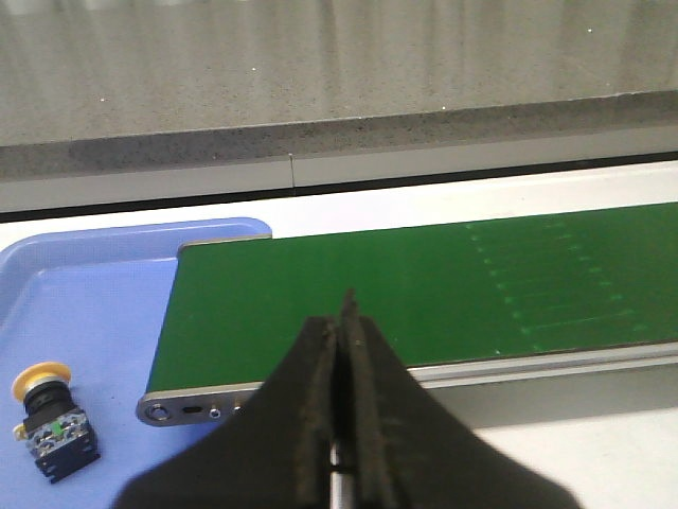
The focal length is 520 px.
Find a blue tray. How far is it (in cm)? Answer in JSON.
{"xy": [106, 306], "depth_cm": 47.5}
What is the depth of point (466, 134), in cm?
59.7
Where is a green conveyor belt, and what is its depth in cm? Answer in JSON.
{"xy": [424, 296], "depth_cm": 37.5}
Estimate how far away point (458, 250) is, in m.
0.416
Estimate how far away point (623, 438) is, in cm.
35.2
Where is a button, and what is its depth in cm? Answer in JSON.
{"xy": [47, 417], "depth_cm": 34.9}
